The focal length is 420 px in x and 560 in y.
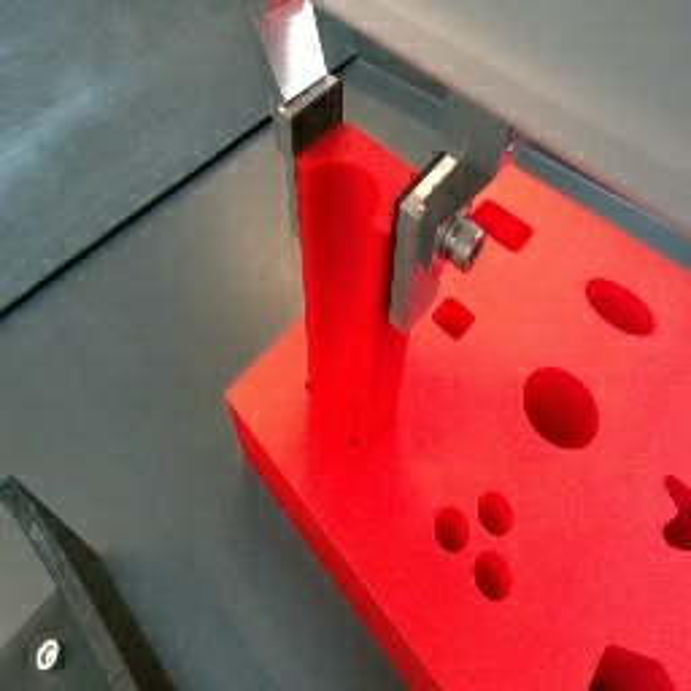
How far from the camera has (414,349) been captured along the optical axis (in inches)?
8.78

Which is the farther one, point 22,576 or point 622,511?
point 22,576

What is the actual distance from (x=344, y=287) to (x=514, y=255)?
5.99 inches

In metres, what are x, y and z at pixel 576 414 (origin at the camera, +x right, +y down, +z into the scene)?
(0.124, 0.027, 0.218)

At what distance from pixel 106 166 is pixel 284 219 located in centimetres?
15.0

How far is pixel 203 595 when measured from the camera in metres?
0.215

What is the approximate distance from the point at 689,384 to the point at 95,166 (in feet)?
1.359

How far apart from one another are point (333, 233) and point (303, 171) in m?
0.018

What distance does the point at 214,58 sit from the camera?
395 millimetres

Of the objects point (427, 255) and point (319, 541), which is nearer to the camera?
point (427, 255)

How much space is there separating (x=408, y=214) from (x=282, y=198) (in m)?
0.274

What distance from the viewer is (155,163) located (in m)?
0.363

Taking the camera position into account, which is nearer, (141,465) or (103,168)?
(141,465)

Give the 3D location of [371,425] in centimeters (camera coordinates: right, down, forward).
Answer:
(1.5, 2.6, 18.5)

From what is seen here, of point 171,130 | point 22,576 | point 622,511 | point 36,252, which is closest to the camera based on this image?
point 622,511

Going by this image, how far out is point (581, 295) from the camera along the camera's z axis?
0.238 m

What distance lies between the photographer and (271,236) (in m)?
0.342

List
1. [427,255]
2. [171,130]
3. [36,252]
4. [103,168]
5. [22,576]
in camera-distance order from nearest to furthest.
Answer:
1. [427,255]
2. [22,576]
3. [36,252]
4. [103,168]
5. [171,130]

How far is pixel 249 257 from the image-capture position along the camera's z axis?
331 mm

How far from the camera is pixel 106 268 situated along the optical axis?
0.329m

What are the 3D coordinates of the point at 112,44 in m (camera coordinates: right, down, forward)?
(-0.190, -0.190, 0.351)

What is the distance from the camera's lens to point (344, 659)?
199 millimetres

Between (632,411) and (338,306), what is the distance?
0.155 m
